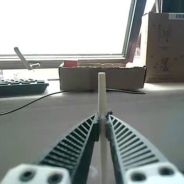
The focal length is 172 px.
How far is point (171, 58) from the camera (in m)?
0.471
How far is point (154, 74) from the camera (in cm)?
48.0
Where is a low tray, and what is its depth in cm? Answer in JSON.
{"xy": [79, 79], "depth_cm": 35.8}
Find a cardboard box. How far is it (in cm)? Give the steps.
Position in the image: (178, 45)
Edge pixels: (177, 82), (178, 12)
Span in the image = sqrt((178 - 177)^2 + (82 - 12)^2) = 70 px
Real span ≈ 18.1 cm
Depth = focal length * real span / span in the image = 172 * 18.1 / 70 = 44.5 cm
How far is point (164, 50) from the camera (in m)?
0.464
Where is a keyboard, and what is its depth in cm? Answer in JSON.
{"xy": [14, 86], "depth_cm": 33.5}
